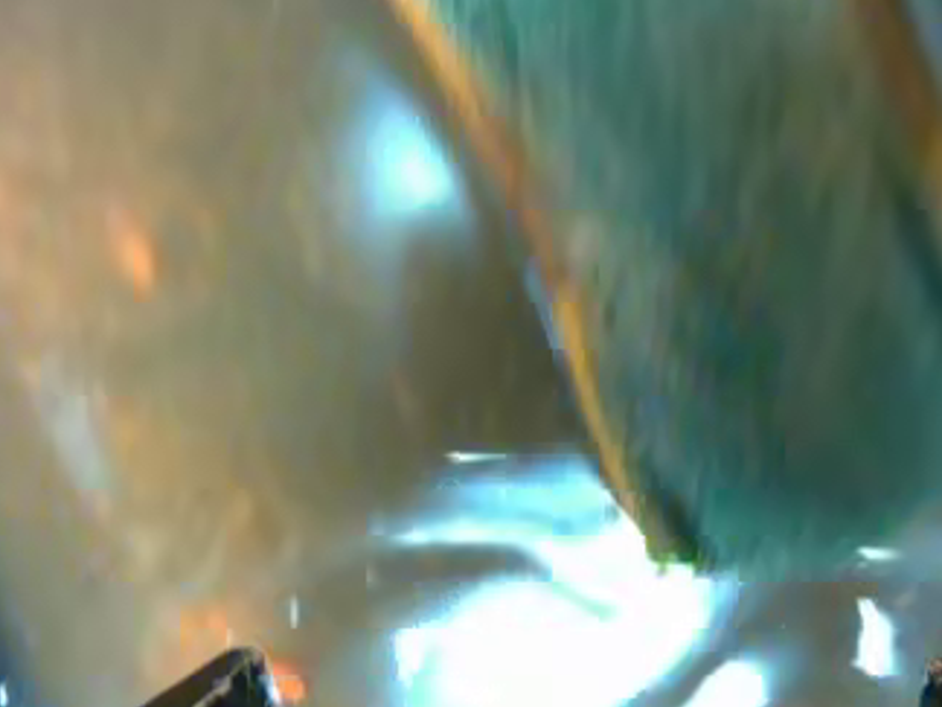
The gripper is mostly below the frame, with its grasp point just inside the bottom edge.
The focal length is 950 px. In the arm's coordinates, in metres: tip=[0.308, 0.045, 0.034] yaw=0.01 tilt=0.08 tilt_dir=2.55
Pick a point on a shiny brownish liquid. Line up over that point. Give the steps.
Shiny brownish liquid: at (109, 274)
Going straight down, the gripper lands at: (610, 500)
Offset right in the image ≈ -0.068 m
Offset up in the image ≈ 0.031 m
Image right, in the arm's axes = (cos(yaw), sin(yaw)) = (cos(0.01), sin(0.01)) = (1.000, 0.010)
Image up, in the arm's axes = (-sin(yaw), cos(yaw)) = (-0.010, 1.000)
Move = offset right × image right + offset up × image up = -0.068 × (1.000, 0.010) + 0.031 × (-0.010, 1.000) = (-0.068, 0.030) m
Target = tip + move = (0.308, 0.045) + (-0.068, 0.030) = (0.240, 0.075) m
Length of the move = √((-0.068)² + 0.030²) = 0.074 m
Lined up to begin with (within 0.02 m)? 0.074 ≥ 0.02, so no
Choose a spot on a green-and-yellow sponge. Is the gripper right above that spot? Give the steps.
Green-and-yellow sponge: at (745, 219)
Going straight down, the gripper lands at: (610, 500)
Offset right in the image ≈ 0.016 m
Offset up in the image ≈ 0.040 m
Image right, in the arm's axes = (cos(yaw), sin(yaw)) = (cos(0.01), sin(0.01)) = (1.000, 0.010)
Image up, in the arm's axes = (-sin(yaw), cos(yaw)) = (-0.010, 1.000)
Move = offset right × image right + offset up × image up = 0.016 × (1.000, 0.010) + 0.040 × (-0.010, 1.000) = (0.016, 0.040) m
Target = tip + move = (0.308, 0.045) + (0.016, 0.040) = (0.324, 0.085) m
Length of the move = √(0.016² + 0.040²) = 0.043 m
Lined up (within 0.02 m)? 0.043 ≥ 0.02, so no
